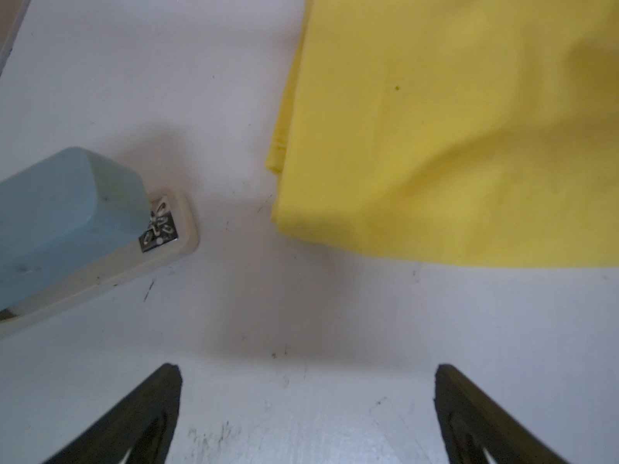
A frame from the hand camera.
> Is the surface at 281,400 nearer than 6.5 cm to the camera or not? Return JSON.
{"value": false}
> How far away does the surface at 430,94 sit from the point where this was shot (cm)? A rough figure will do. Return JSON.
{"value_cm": 15}
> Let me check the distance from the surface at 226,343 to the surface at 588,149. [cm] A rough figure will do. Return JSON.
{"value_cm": 21}
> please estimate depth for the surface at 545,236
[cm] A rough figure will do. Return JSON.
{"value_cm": 13}
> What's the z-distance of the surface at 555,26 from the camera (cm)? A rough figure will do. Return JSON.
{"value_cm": 16}
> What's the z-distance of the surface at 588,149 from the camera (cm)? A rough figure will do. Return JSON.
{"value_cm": 13}
